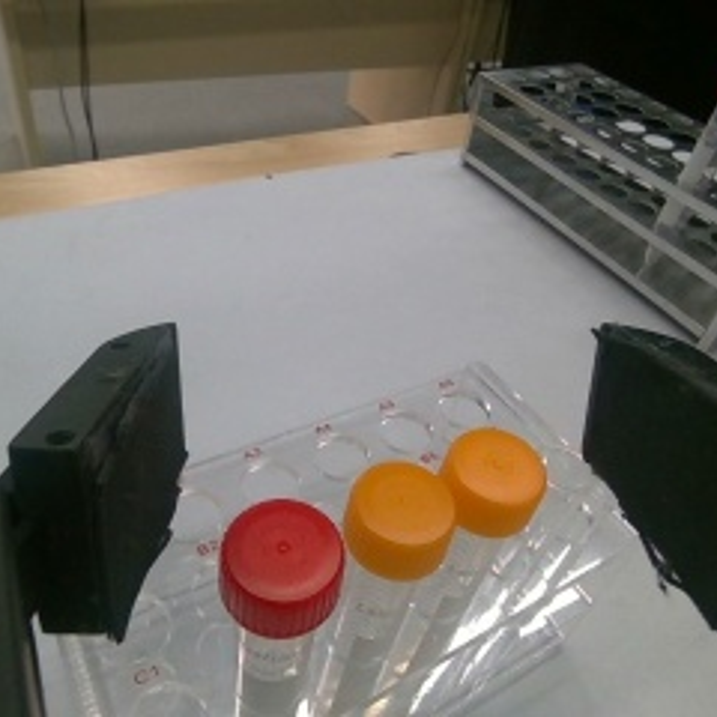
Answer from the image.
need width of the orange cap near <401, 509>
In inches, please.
0.8 inches

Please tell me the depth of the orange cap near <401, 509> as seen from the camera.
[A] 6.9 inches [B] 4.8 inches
[B] 4.8 inches

